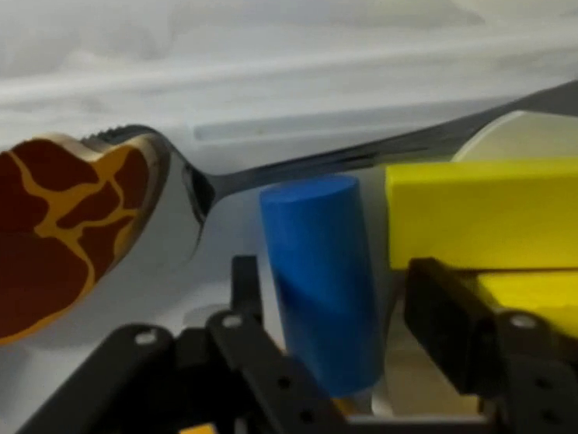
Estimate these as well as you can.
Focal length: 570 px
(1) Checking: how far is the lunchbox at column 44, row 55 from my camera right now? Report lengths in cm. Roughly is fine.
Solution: 18 centimeters.
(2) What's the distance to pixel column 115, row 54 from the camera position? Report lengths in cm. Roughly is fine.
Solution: 18 centimeters.
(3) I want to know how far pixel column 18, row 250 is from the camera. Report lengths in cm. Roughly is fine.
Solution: 16 centimeters.
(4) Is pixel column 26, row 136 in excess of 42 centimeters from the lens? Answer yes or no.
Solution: No.
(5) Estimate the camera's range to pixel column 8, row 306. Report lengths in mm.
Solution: 169 millimeters.
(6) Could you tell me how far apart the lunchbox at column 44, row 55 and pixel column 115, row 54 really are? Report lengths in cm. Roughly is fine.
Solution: 2 centimeters.
